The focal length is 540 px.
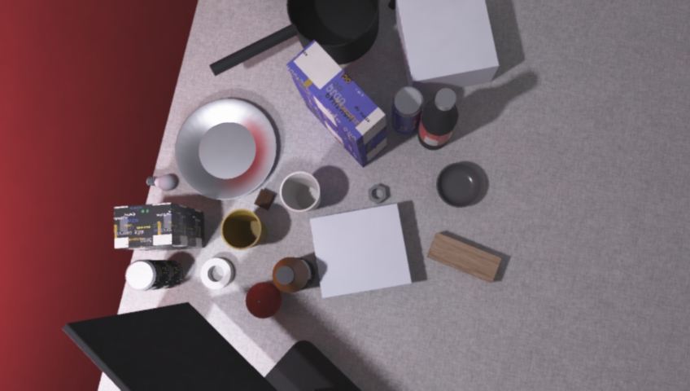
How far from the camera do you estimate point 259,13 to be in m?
1.097

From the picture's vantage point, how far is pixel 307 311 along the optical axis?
1012 mm

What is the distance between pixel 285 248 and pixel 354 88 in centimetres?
35.7

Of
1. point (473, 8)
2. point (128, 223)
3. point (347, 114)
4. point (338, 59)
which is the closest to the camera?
point (347, 114)

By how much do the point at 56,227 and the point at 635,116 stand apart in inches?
50.08

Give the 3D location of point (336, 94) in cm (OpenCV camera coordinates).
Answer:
(-1.3, -15.5, 82.9)

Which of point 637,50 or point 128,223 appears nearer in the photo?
point 128,223

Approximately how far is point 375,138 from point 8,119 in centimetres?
73.0

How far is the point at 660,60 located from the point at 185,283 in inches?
39.12

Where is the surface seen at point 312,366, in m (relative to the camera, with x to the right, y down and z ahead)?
(-0.059, 0.312, 0.988)

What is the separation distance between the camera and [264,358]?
1.007 metres

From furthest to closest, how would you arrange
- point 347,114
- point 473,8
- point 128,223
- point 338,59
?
point 338,59
point 473,8
point 128,223
point 347,114

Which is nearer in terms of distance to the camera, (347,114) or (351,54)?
(347,114)

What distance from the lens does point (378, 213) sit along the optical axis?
0.971m

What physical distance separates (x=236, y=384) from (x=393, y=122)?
0.524 metres

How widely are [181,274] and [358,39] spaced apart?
54.5 centimetres

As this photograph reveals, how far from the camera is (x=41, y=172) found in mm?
1190

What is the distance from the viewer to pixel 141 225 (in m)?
0.894

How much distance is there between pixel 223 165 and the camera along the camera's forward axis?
105.7cm

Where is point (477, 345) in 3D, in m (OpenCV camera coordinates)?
(0.239, 0.271, 0.979)

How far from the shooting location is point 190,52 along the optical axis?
1098mm

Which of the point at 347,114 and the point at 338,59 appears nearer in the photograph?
the point at 347,114

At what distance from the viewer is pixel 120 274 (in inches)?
64.40
